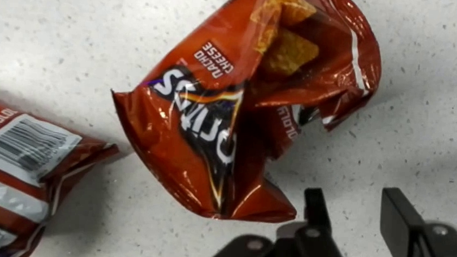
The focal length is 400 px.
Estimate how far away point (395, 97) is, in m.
0.250
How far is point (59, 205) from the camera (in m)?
0.239
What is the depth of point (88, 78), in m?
0.238
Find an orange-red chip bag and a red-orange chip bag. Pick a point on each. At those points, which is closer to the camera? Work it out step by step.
Orange-red chip bag: at (272, 68), depth ≈ 17.3 cm
Red-orange chip bag: at (12, 160), depth ≈ 20.9 cm
Comparison: 17.3 < 20.9
Closer to the camera: orange-red chip bag
